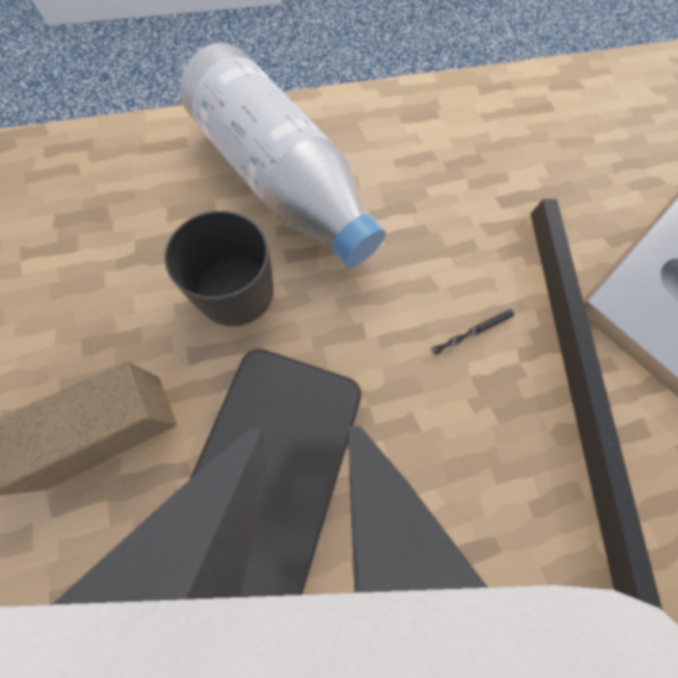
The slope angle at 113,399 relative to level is 0 degrees.
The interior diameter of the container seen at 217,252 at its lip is 4.8 centimeters.
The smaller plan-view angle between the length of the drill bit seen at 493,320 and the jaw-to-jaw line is 25 degrees.
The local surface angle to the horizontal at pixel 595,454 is 90 degrees.
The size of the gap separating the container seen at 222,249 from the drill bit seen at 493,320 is 10.0 centimeters.
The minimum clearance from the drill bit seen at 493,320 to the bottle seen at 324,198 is 6.6 centimeters.
